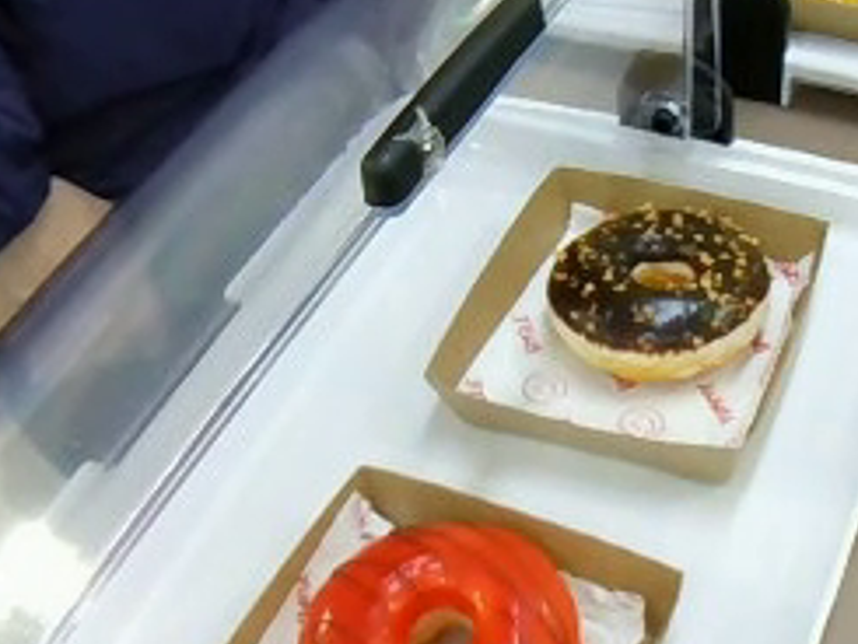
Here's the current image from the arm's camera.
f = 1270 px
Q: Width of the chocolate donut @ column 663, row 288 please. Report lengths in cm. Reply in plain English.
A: The width across the chocolate donut @ column 663, row 288 works out to 9.4 centimeters.
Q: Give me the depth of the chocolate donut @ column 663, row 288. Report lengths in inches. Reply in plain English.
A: Measured from the camera, the chocolate donut @ column 663, row 288 is 21.1 inches away.
